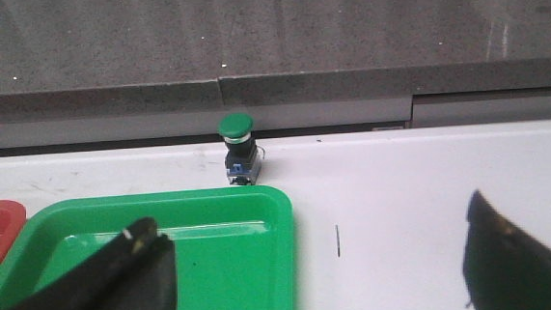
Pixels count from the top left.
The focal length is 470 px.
TCP to the green tray located at (x=233, y=233) along tool axis	30.0 centimeters
the green button located at (x=236, y=125) approach depth from the gripper tips	36.4 centimeters
gripper lateral delta to the green button located at (x=236, y=125)	Left by 7.8 centimeters
